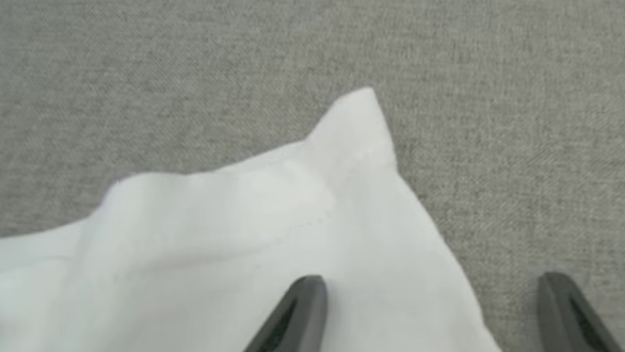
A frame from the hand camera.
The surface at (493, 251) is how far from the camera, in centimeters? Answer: 12.2 centimeters
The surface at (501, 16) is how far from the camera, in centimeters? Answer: 15.9 centimeters
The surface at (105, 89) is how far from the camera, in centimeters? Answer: 16.9 centimeters
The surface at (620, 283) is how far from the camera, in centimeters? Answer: 11.3 centimeters
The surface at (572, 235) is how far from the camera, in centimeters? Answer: 12.1 centimeters
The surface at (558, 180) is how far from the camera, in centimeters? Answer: 12.9 centimeters
